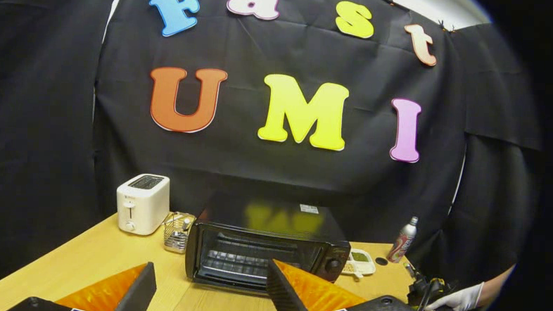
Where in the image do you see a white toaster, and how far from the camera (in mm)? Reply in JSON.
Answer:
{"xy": [143, 203], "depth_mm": 500}

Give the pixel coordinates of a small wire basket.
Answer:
(178, 232)

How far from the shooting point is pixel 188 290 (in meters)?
0.37

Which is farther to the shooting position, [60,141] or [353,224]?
[353,224]

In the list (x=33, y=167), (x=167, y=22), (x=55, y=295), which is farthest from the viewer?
(x=167, y=22)

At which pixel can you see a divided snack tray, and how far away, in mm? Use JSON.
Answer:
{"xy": [359, 261], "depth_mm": 571}

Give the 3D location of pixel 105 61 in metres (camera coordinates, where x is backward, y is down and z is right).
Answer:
(-0.679, -0.493, -0.683)

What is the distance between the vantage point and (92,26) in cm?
53.9

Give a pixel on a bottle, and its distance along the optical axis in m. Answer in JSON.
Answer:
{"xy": [403, 239], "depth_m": 0.594}

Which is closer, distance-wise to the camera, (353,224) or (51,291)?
(51,291)

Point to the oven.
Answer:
(268, 241)

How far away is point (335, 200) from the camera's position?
32.60 inches

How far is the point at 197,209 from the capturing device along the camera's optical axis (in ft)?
2.61

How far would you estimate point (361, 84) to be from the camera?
0.81m

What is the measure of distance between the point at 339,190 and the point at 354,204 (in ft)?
0.32

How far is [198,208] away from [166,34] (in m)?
0.83

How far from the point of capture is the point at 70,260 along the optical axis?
11.64 inches

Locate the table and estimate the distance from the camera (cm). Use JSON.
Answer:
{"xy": [65, 266], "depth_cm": 27.0}

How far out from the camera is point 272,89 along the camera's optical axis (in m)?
0.78

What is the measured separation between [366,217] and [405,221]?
225 millimetres

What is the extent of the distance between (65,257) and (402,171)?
1160 millimetres

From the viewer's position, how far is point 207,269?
414 mm

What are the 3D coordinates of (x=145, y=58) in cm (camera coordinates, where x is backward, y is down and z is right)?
(-72.3, -46.8, -49.2)
